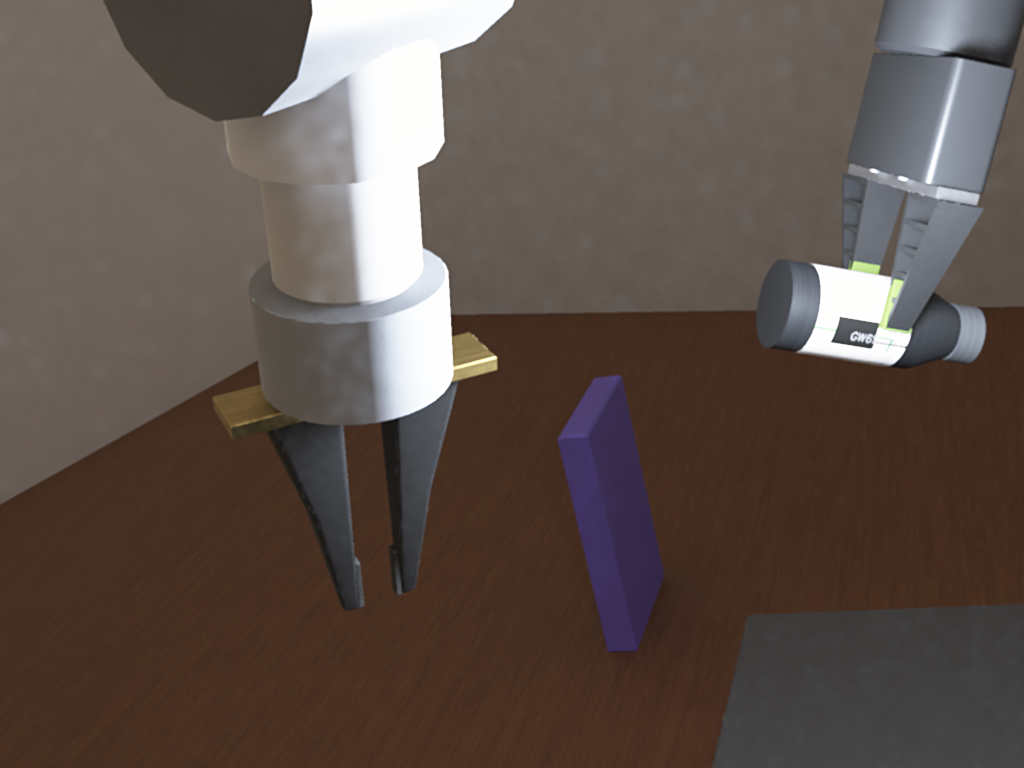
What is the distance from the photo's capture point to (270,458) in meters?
3.42

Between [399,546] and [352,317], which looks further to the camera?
[399,546]

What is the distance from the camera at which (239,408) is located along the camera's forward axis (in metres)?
0.47

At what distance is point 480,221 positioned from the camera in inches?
159.60

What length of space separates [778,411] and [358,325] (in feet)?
8.53

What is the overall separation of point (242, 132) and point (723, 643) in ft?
6.05

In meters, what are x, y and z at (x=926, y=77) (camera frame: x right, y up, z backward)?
(0.196, 0.145, -0.617)

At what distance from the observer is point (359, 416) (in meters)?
0.45

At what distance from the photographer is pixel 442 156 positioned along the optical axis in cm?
403.3

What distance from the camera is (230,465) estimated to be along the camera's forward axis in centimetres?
344.0

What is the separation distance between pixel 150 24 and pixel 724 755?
2.159 feet

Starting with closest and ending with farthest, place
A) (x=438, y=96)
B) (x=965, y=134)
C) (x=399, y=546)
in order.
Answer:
1. (x=438, y=96)
2. (x=399, y=546)
3. (x=965, y=134)

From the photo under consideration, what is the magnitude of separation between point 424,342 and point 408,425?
0.05 metres

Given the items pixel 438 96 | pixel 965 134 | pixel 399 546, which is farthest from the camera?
pixel 965 134

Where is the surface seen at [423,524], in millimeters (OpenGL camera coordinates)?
(-36, -56, -525)

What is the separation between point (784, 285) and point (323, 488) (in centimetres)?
27.5

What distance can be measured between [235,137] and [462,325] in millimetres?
3724

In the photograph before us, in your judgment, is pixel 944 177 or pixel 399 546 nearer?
pixel 399 546

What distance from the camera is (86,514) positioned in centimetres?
334.8

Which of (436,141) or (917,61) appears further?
(917,61)

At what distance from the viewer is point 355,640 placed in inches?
95.36

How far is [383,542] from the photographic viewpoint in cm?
278.7

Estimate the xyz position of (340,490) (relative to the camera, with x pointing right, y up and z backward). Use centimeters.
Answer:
(-6.5, -4.0, -49.7)
